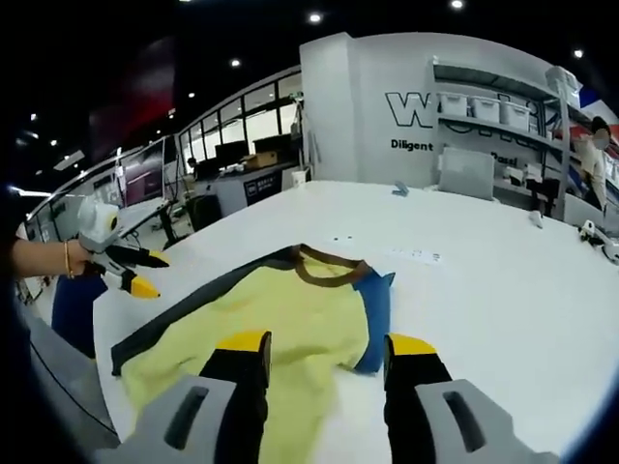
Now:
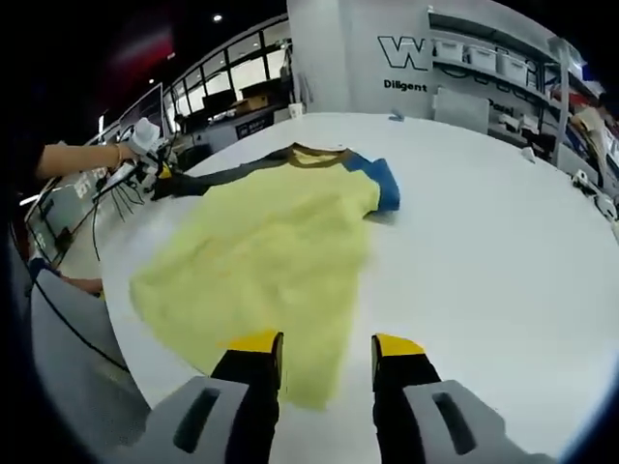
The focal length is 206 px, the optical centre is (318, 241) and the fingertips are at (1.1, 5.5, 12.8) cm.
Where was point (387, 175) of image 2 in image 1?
[382, 307]
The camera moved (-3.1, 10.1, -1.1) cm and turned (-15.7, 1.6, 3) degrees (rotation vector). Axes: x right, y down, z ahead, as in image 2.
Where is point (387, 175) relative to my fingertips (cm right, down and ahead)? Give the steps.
Match in image 1: (382, 307)
Lens distortion: too large to triangulate
Depth by eye ≈ 28.5 cm
Right of the camera ≈ 10.3 cm
Down from the camera ≈ -9.9 cm
From the fingertips = (right, down, depth) − fingertips = (10.3, -9.9, 28.5) − (1.1, 5.5, 12.8) = (9.2, -15.4, 15.7) cm
Would closing now pinch that exact spot? no
